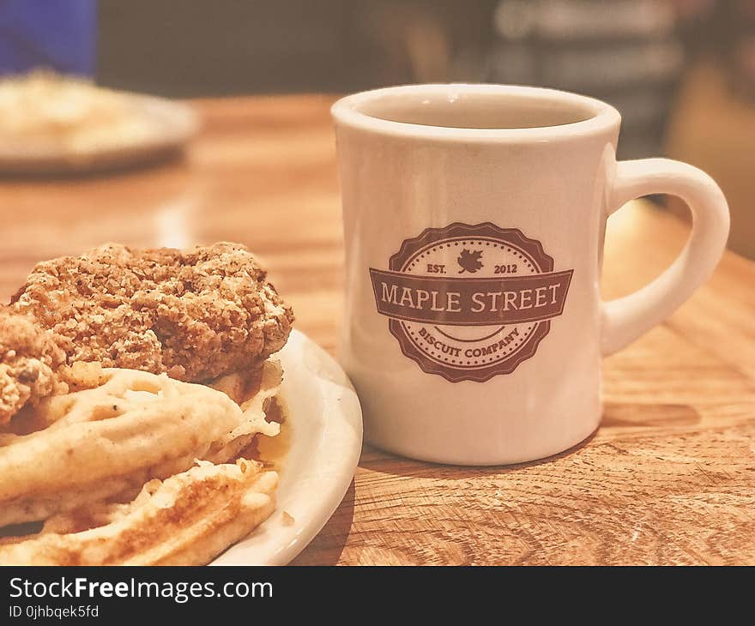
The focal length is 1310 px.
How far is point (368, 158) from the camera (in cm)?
37.3
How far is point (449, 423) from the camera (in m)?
0.38
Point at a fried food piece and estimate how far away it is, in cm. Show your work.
Position in the image: (159, 309)
Edges: (15, 297), (292, 320)
Span in pixels = sqrt((292 - 15)^2 + (320 - 297)^2) = 278 px
Actual span ≈ 7.6 cm
Depth = focal length * actual span / span in pixels = 1310 * 7.6 / 278 = 35.8 cm
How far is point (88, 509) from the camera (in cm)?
32.1
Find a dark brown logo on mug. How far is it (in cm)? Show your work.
Position in the image: (469, 299)
Edges: (377, 304), (565, 294)
Span in pixels = sqrt((565 - 377)^2 + (304 - 294)^2) = 188 px
Actual span ≈ 5.3 cm
Depth = focal length * actual span / span in pixels = 1310 * 5.3 / 188 = 36.9 cm
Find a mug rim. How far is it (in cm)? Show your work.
Position in the image: (431, 131)
Edges: (330, 111), (619, 116)
Span in pixels = sqrt((619 - 330)^2 + (116 - 111)^2) = 289 px
Actual span ≈ 8.2 cm
Depth = focal length * actual span / span in pixels = 1310 * 8.2 / 289 = 37.2 cm
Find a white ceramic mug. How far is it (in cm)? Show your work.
Position in the image: (493, 266)
Edges: (459, 461), (524, 87)
Span in pixels = sqrt((524 - 459)^2 + (461 - 87)^2) = 380 px
Actual span ≈ 10.9 cm
Depth = focal length * actual span / span in pixels = 1310 * 10.9 / 380 = 37.6 cm
